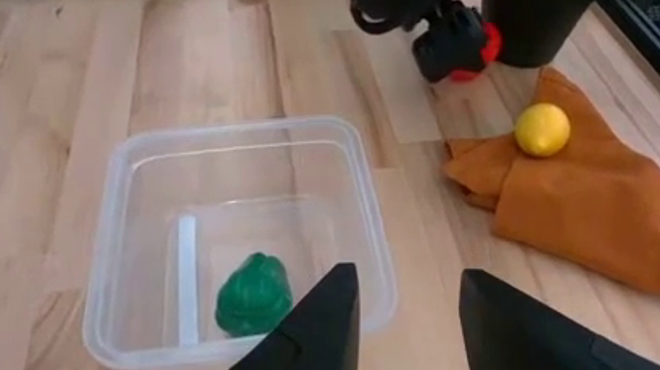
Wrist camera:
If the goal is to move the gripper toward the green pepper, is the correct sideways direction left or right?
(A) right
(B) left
B

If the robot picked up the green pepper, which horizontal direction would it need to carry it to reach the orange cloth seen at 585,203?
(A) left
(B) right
B

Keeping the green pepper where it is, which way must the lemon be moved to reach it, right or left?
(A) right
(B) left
B

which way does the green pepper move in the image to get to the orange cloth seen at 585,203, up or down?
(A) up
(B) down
A

